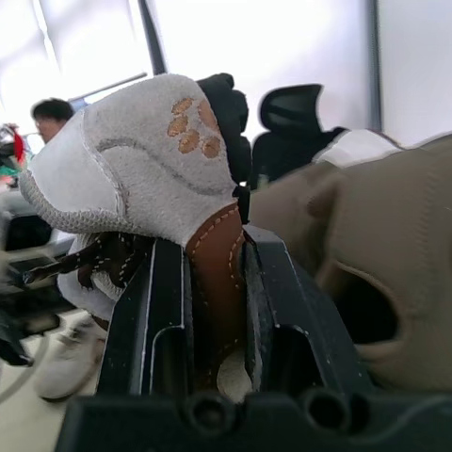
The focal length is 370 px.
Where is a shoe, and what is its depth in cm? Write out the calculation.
Position in the image: (74, 362)
Edge pixels: (58, 349), (88, 381)
Size in pixels = √((88 − 58)² + (381 − 349)²) = 44 px
Physical size ≈ 6.3 cm
Depth = focal length × physical size / size in pixels = 370 × 6.3 / 44 = 53.0 cm
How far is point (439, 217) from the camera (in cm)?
10.9
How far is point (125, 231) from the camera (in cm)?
8.8
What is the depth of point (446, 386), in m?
0.119
